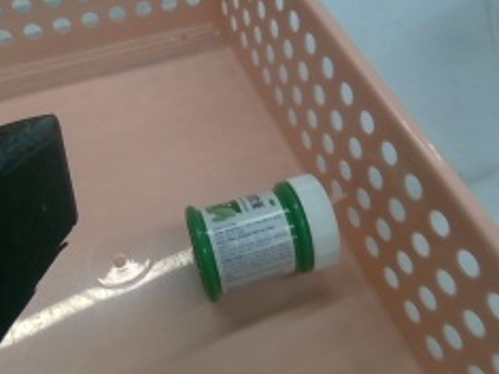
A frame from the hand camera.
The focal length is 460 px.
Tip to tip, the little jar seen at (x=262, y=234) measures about 5.6 centimetres.
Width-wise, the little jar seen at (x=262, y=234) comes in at 3.3 centimetres.
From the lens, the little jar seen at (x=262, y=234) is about 17.4 centimetres away.
